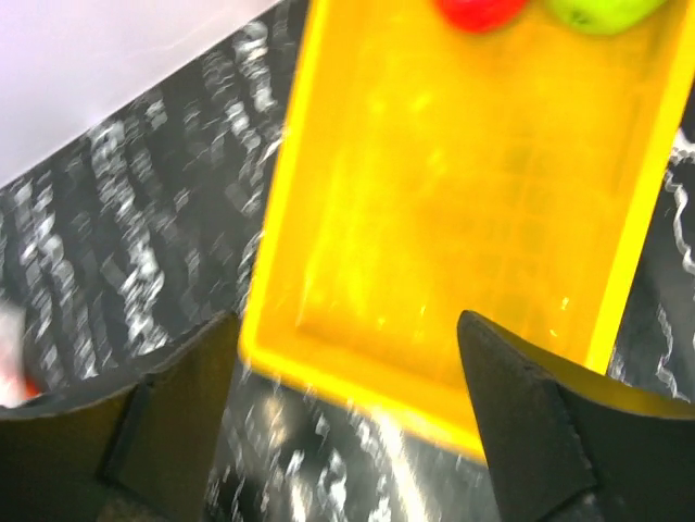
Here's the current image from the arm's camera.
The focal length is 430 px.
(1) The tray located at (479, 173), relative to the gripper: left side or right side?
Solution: right
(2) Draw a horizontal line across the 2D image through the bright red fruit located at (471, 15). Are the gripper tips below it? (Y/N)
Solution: Y
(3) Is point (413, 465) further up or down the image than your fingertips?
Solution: down
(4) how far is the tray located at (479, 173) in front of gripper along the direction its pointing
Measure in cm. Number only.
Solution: 18.3
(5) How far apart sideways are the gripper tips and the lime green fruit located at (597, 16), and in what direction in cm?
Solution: right 15.6
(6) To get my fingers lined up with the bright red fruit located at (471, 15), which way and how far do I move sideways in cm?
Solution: right 8.7
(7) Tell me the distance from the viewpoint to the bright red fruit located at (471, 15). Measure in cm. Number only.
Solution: 29.6
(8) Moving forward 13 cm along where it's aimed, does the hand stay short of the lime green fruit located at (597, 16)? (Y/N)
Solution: Y
